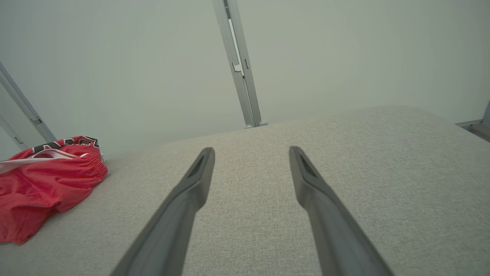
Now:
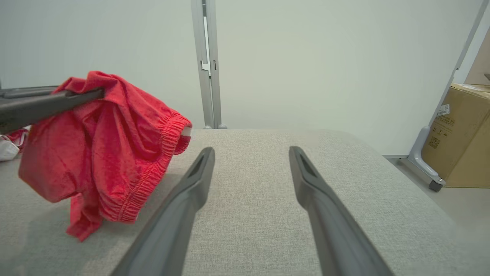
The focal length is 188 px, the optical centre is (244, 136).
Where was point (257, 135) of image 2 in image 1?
[304, 125]
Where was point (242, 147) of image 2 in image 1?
[291, 140]
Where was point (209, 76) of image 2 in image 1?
[243, 76]
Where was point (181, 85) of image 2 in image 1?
[218, 90]
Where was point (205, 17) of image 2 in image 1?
[230, 20]
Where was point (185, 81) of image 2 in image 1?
[221, 86]
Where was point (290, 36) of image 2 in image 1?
[320, 15]
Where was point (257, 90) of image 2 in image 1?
[293, 79]
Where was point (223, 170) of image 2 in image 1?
[277, 165]
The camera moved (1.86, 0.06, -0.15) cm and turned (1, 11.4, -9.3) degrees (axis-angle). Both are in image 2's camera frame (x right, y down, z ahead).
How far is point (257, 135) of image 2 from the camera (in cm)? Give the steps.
In image 1: (304, 125)
Lens distortion: small
With the camera's turn undone = (304, 125) rotated by (-1, -11.4, 9.3) degrees = (266, 135)
Parallax in x = 266 - 257 = 9 px, too small to triangulate
Estimated depth ~ 41.6 cm
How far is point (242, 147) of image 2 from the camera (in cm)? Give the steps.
In image 1: (291, 140)
Lens distortion: small
With the camera's turn undone = (291, 140) rotated by (-1, -11.4, 9.3) degrees = (251, 147)
Parallax in x = 251 - 242 = 9 px, too small to triangulate
Estimated depth ~ 36.7 cm
